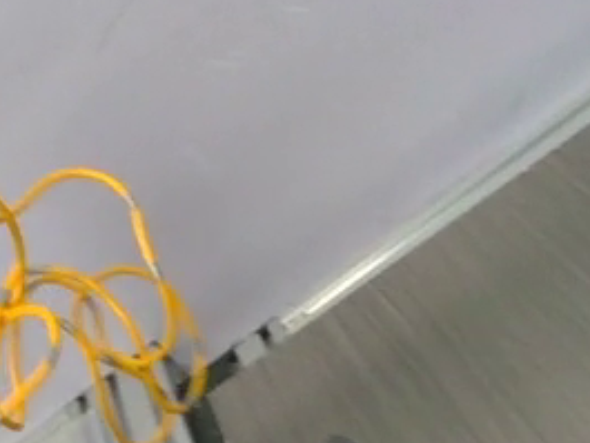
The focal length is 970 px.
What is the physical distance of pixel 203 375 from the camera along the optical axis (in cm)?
71.9

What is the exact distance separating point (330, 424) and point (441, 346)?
8.1 cm

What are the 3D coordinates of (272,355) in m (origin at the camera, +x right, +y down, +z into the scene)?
(-0.017, 0.092, 0.668)

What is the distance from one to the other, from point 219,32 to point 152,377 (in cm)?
25.5

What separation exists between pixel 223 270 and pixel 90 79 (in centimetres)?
18.5

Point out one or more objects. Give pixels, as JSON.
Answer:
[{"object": "yellow cable", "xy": [36, 321]}]

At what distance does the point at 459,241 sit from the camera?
65.3 cm

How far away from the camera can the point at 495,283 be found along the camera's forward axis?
60.7 cm

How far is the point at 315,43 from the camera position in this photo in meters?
0.688

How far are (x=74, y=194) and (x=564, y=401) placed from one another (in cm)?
35.1

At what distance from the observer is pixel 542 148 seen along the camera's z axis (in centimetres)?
68.2

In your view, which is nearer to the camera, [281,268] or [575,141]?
[575,141]

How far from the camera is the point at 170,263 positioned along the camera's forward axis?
2.385 ft

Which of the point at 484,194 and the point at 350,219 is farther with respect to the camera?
the point at 350,219

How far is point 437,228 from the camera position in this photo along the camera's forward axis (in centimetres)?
67.4

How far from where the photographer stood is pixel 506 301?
0.593 meters

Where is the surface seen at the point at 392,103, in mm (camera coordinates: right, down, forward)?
(66, -83, 730)
